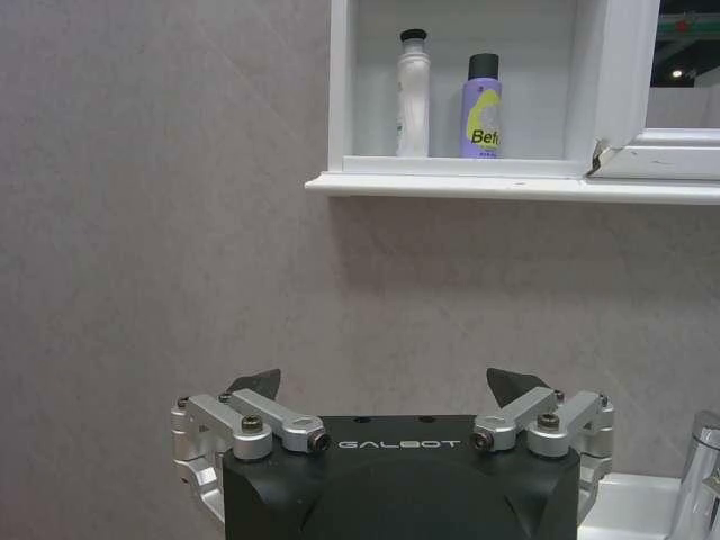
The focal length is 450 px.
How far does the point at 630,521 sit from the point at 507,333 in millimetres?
286

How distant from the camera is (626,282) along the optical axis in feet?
1.822

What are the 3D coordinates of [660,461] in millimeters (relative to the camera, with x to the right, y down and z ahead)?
(400, 248, 584)

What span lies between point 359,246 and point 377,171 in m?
0.138

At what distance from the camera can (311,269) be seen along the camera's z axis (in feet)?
2.011

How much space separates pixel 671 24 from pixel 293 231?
1.668 ft

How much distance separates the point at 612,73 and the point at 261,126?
415mm

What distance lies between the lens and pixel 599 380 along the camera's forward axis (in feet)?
1.900

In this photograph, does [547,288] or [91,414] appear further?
[91,414]

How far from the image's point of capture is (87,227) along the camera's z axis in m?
0.651

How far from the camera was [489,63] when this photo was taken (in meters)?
0.496

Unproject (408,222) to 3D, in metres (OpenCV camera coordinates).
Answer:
(0.063, -0.070, 0.584)

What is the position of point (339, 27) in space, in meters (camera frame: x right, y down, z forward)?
(-0.023, -0.268, 0.476)

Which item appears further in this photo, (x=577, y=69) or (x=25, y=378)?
(x=25, y=378)

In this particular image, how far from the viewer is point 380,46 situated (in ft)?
1.857

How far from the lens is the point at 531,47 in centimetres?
54.8

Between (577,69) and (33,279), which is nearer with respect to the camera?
(577,69)

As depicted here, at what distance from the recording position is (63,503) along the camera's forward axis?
730 millimetres

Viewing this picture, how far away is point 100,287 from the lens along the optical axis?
26.07 inches

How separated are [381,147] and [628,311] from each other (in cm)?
37.9

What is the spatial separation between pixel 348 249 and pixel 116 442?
48.7 centimetres
